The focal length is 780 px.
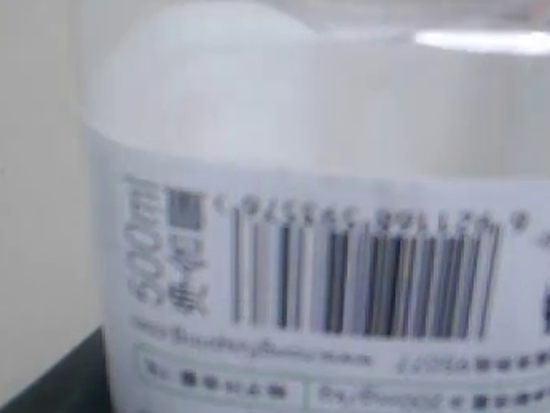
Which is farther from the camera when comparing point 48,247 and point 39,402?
point 48,247

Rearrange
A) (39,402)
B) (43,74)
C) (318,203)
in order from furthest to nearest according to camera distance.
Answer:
(43,74), (39,402), (318,203)

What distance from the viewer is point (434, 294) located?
7.3 centimetres

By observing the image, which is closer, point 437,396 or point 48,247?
point 437,396

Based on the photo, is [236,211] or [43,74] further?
[43,74]

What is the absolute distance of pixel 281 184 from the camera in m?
0.068

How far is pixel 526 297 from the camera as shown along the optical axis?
75 millimetres

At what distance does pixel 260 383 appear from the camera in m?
0.080

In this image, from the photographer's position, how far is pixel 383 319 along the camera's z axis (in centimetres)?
7.5

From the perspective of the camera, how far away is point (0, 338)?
0.389 m

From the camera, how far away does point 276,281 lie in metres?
0.073

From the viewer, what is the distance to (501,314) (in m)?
0.076

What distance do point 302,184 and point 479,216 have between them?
0.053 feet

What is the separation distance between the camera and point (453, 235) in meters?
0.070

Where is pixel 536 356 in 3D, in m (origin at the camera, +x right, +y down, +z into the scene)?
(0.027, 0.015, 0.080)

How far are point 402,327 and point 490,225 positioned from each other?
13mm

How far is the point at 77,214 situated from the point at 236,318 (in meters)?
0.293

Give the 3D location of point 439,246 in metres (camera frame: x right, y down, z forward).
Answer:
(0.015, 0.004, 0.070)

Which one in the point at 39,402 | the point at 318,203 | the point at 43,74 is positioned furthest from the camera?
the point at 43,74

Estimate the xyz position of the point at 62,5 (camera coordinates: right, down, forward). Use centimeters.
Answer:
(-8.9, -8.5, 33.7)

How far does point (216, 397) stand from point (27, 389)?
2.6 cm
